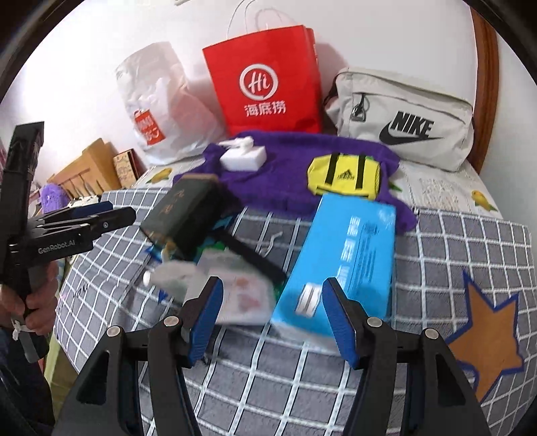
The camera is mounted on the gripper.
Q: The white sponge block or the dark green box, farther from camera?
A: white sponge block
Q: What length does the white sponge block have, in cm? Number only.
A: 9.2
Q: Tell me the distance from the camera to the beige Nike bag at (403, 124). Report lengths in cm. Number only.
A: 30.3
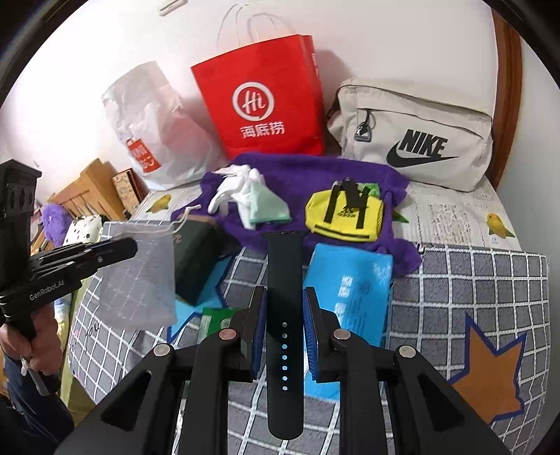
Q: The small yellow bag or the blue tissue pack, farther from camera?
A: small yellow bag
Q: Tell me the distance from the camera to the fuzzy purple towel. Report lengths in cm. Number only.
A: 40.1
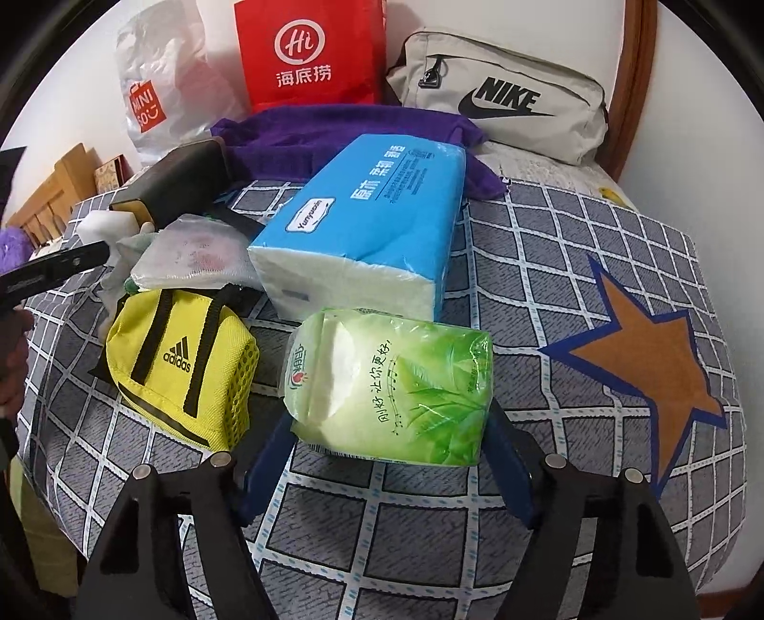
Q: The grey Nike pouch or the green tissue pack at (392, 387), farther from camera?
A: grey Nike pouch
Q: Tell me the distance from the camera to the blue tissue pack at (367, 223). Report lengths in cm. Number only.
A: 12.2
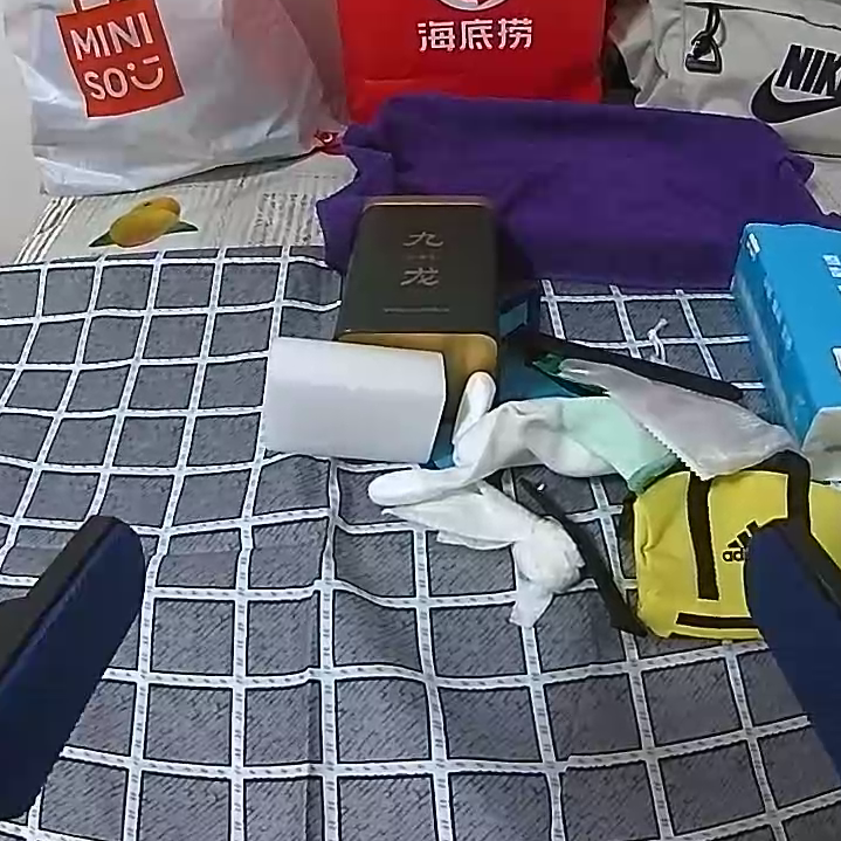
Q: The purple towel or the white block, farther from camera?
A: purple towel
Q: Tell me the distance from the camera to the grey Nike bag. Report lengths in cm. Number only.
A: 56.2
